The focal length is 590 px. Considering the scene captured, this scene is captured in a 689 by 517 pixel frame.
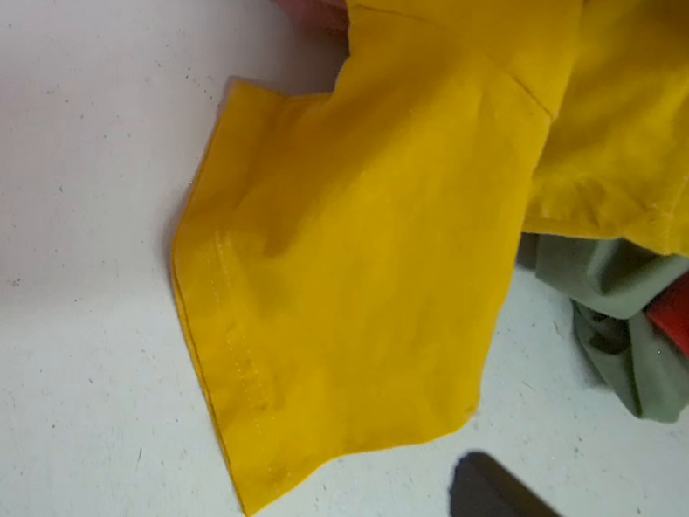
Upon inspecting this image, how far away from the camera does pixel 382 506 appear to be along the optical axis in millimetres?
284

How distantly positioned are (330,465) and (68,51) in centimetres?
20.2

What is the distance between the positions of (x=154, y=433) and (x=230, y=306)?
2.16 inches

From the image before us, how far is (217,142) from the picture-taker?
0.859 feet

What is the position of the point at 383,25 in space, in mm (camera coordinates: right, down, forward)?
(15, -85, 233)

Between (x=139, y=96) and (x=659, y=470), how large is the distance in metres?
0.328

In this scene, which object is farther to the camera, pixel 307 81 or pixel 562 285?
pixel 562 285

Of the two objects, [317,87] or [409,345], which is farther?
[317,87]

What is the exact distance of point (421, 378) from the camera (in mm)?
265

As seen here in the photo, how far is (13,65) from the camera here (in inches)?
8.42

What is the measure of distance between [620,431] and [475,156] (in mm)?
206

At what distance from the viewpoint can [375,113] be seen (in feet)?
0.763

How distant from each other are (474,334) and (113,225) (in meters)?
0.148

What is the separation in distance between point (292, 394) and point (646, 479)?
0.216 meters

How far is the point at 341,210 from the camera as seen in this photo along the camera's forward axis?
0.231m

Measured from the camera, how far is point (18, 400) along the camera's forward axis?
0.200 m

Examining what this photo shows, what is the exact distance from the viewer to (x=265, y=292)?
24.2 cm

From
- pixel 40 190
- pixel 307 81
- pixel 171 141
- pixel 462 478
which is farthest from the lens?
pixel 307 81

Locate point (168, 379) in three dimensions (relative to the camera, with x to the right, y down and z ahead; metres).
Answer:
(-0.070, 0.046, 0.235)

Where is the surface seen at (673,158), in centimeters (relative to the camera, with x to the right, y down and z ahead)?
(10.8, -3.5, 24.2)

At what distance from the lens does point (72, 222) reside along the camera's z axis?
0.220m

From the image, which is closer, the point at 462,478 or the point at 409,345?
the point at 462,478

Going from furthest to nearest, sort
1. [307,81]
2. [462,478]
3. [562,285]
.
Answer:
[562,285], [307,81], [462,478]
